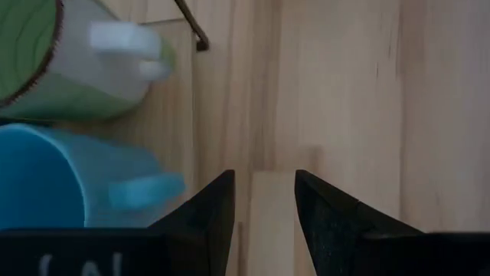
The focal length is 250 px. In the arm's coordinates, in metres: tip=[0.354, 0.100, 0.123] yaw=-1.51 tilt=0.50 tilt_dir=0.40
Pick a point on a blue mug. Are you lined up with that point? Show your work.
Blue mug: pixel (46, 176)
Going straight down, the gripper lands at: (283, 177)
Error right in the picture ≈ -0.139 m
Error up in the picture ≈ 0.003 m
Picture right, in the arm's axes = (cos(yaw), sin(yaw)) = (cos(-1.51), sin(-1.51)) = (0.061, -0.998)
Picture up, in the arm's axes = (-sin(yaw), cos(yaw)) = (0.998, 0.061)
Move = error right × picture right + error up × picture up = -0.139 × (0.061, -0.998) + 0.003 × (0.998, 0.061) = (-0.005, 0.139) m
New position = tip + move = (0.354, 0.100) + (-0.005, 0.139) = (0.349, 0.239) m
Length of the move = √((-0.005)² + 0.139²) = 0.139 m
Lined up (within 0.02 m)? 0.139 ≥ 0.02, so no
